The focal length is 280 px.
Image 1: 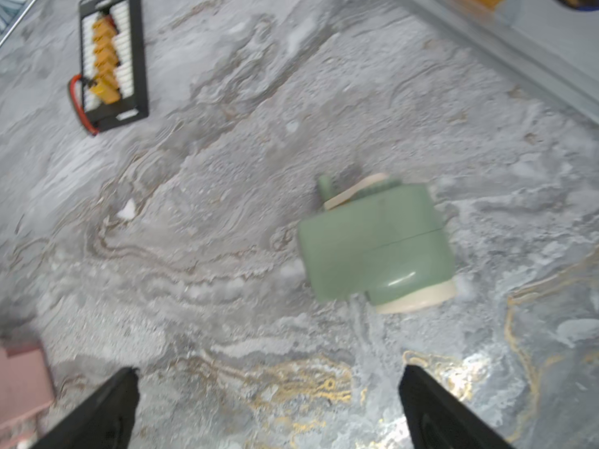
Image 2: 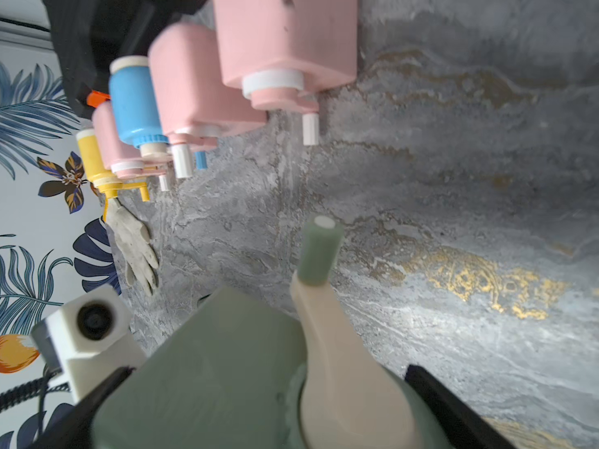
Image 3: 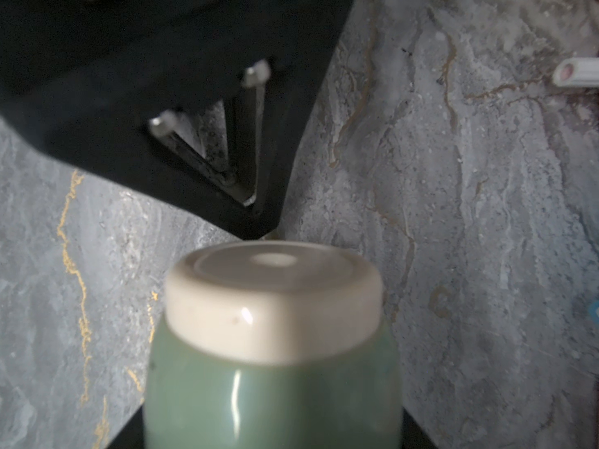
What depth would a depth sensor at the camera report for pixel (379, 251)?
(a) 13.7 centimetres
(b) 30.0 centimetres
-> (a) 13.7 centimetres
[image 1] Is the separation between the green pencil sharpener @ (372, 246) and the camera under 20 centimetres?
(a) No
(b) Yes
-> (b) Yes
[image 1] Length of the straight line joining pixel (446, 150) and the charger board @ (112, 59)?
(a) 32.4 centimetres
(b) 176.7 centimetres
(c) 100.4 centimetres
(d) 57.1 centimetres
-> (a) 32.4 centimetres
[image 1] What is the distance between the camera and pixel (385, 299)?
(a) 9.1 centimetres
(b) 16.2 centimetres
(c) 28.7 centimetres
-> (b) 16.2 centimetres
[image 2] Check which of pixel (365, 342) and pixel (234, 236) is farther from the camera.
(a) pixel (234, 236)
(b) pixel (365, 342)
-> (a) pixel (234, 236)
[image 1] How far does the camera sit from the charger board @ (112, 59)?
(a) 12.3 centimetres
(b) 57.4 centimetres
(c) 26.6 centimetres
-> (c) 26.6 centimetres
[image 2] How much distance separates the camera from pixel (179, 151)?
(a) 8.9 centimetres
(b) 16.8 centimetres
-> (b) 16.8 centimetres
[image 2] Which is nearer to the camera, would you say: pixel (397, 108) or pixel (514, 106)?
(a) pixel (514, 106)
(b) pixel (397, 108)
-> (a) pixel (514, 106)
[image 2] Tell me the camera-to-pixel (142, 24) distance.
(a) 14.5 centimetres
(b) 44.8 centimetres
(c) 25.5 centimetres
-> (c) 25.5 centimetres
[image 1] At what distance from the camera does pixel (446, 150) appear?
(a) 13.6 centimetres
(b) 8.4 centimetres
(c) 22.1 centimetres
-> (c) 22.1 centimetres
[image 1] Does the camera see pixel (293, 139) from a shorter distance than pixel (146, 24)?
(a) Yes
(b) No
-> (a) Yes
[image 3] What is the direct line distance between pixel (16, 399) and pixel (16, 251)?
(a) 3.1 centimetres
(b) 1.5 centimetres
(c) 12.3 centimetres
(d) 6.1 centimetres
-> (d) 6.1 centimetres
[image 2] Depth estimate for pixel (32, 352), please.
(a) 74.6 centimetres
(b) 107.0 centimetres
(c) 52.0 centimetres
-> (c) 52.0 centimetres
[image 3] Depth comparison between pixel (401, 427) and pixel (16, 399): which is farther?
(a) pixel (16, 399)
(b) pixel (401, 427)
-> (a) pixel (16, 399)
